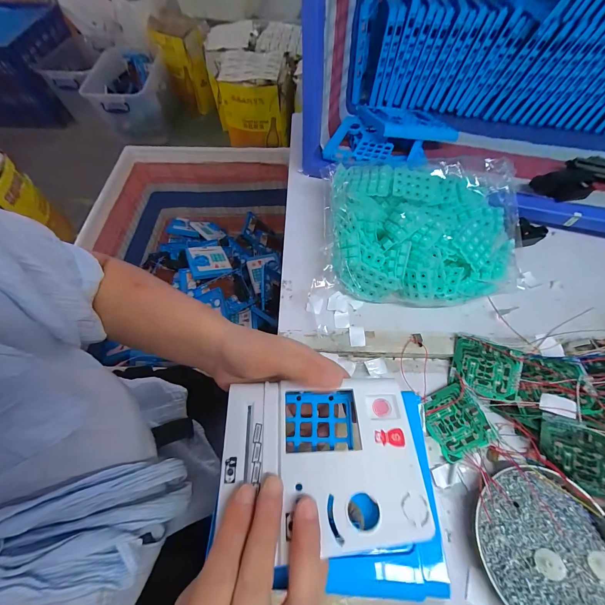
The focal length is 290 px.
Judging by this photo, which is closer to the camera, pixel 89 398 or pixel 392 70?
pixel 89 398

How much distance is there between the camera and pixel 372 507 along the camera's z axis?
19.0 cm

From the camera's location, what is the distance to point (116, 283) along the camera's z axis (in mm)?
308

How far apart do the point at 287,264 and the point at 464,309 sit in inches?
10.61

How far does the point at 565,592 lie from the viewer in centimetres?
26.9

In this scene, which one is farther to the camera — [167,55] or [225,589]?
[167,55]

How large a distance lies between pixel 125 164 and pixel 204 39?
91.5cm

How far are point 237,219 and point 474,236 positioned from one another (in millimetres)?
1076

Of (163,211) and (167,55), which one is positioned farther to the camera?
(167,55)

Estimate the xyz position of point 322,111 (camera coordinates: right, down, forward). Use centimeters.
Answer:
(3.6, -33.8, 50.5)

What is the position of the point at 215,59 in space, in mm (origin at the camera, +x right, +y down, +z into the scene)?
(-425, -1186, 1393)

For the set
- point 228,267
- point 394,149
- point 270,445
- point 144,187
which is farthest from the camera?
point 144,187

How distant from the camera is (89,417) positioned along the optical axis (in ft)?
0.677

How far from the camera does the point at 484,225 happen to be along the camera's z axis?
0.422 m

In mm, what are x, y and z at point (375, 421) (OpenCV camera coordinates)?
(57, 93, 224)

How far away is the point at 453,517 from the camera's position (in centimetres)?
30.6

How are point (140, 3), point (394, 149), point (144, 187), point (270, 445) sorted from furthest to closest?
point (140, 3)
point (144, 187)
point (394, 149)
point (270, 445)

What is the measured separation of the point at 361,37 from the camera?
57.1 centimetres

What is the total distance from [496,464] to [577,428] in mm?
89

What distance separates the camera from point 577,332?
15.65 inches

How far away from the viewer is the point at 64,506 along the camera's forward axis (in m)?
0.170

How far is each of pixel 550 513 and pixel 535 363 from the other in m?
0.156

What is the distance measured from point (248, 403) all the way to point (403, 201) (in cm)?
35.7
